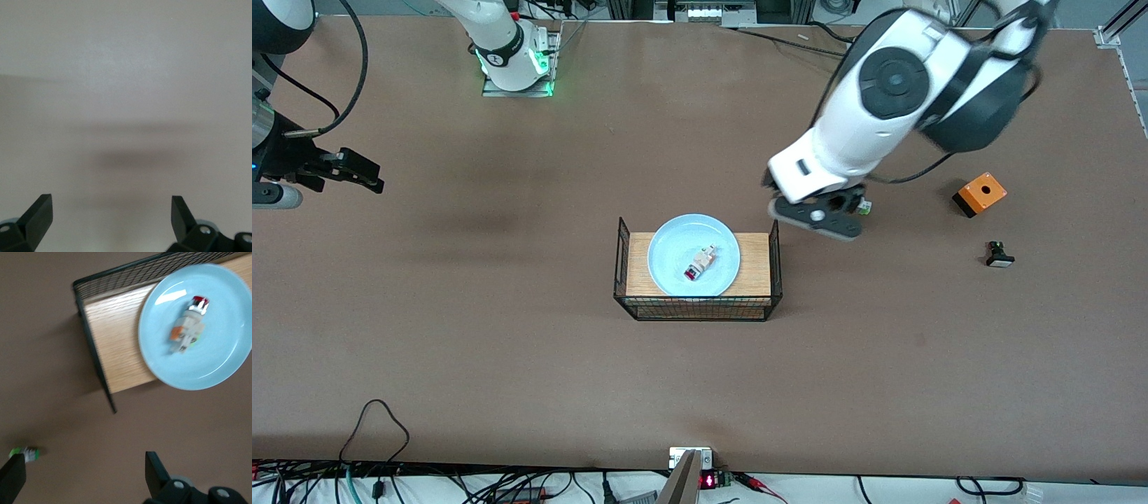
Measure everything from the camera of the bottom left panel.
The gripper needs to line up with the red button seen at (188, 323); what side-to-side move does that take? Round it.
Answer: Right 13 cm
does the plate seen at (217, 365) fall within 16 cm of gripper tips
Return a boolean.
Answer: False
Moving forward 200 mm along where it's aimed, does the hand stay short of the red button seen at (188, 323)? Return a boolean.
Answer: False
